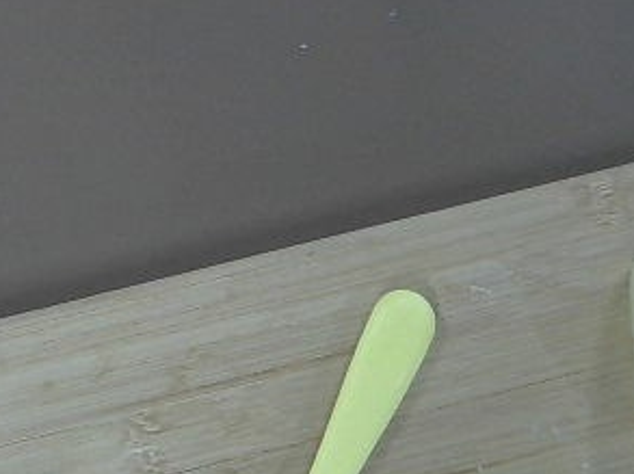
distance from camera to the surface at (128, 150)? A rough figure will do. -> 36 centimetres
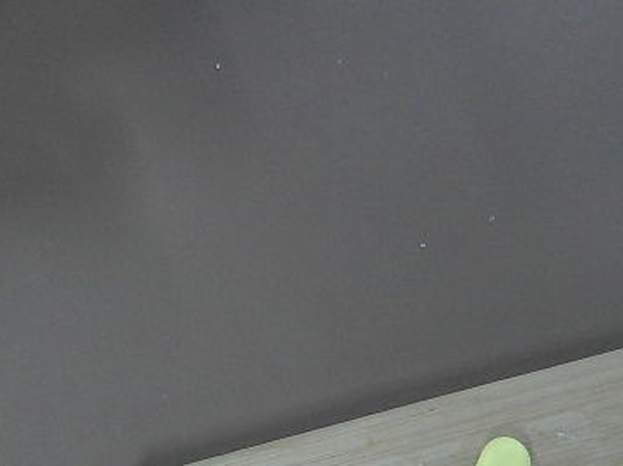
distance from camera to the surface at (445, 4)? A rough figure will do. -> 41 centimetres
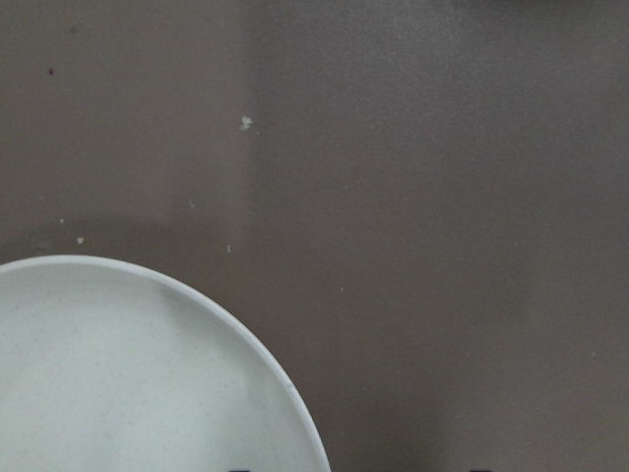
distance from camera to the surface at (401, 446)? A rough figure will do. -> 19 centimetres
